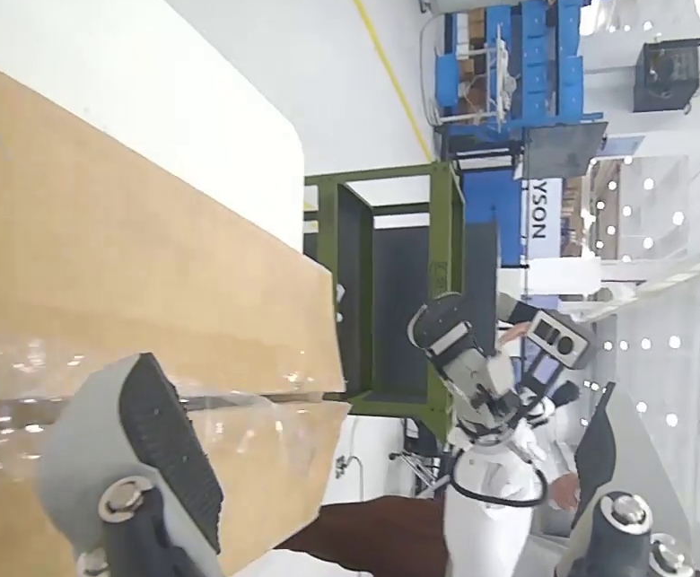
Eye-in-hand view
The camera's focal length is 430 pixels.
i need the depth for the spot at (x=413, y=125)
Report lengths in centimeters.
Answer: About 407 cm
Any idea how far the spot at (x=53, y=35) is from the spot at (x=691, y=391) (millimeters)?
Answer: About 6551 mm
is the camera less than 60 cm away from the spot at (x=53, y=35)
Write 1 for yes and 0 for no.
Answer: 1
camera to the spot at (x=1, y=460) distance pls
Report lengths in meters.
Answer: About 0.15 m
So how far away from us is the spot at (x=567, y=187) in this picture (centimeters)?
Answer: About 590 cm
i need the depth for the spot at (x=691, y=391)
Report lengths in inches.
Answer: About 191 in
